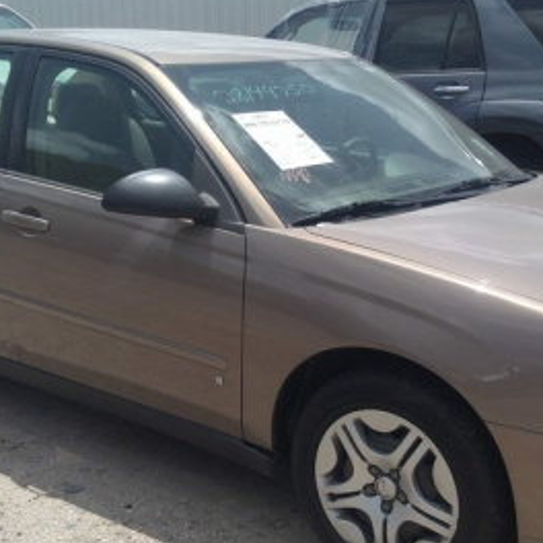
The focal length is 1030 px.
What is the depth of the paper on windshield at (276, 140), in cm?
362.9
